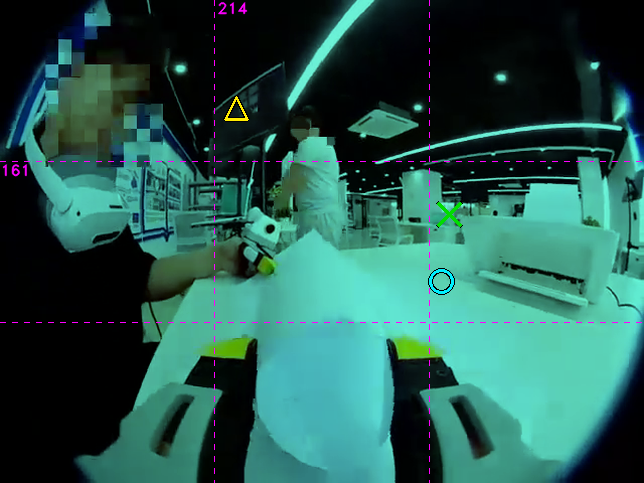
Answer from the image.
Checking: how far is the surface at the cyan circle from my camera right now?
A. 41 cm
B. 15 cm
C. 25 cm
A
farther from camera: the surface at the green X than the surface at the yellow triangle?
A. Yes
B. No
A
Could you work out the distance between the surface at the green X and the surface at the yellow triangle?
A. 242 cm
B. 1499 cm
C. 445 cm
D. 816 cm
C
